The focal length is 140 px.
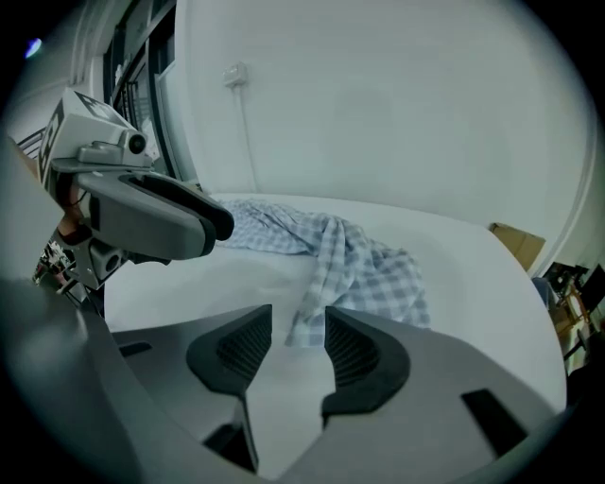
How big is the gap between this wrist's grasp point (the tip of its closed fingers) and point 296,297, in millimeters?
62

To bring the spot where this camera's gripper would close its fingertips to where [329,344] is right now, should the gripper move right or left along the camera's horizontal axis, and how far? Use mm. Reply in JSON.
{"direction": "right", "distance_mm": 28}

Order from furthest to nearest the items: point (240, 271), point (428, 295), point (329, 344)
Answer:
point (240, 271)
point (428, 295)
point (329, 344)

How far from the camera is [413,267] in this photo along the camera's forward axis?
155mm

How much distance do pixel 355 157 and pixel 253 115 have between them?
410 millimetres

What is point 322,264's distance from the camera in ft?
0.50

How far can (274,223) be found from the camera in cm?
28.4

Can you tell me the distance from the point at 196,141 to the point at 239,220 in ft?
1.97

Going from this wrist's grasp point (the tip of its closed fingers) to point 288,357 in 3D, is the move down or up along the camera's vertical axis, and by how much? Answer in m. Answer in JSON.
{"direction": "down", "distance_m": 0.060}

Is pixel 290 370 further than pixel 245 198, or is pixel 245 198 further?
pixel 245 198

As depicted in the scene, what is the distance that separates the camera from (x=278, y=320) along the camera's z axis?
0.14 metres

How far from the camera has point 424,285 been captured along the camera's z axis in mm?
148

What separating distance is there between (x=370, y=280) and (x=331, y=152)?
0.43 meters

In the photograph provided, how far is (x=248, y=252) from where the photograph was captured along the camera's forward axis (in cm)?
23.9

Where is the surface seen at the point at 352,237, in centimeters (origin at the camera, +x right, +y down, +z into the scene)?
(6.9, -0.1, 18.1)

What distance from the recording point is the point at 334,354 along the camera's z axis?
3.17 inches

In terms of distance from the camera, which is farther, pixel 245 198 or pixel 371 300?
pixel 245 198

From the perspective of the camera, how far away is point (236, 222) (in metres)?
0.34

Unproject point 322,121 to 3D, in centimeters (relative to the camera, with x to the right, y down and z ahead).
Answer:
(7.4, -37.5, 38.1)

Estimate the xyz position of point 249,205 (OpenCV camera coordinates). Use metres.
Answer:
(-0.134, -0.086, 0.361)

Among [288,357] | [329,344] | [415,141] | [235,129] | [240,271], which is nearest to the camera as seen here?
[329,344]

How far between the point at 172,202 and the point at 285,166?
0.51 meters

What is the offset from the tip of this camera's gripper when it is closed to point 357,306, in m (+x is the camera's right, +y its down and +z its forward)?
(0.071, 0.023, 0.037)

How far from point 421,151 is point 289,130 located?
0.44m

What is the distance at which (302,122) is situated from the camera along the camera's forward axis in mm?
401

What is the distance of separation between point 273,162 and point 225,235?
50.9cm
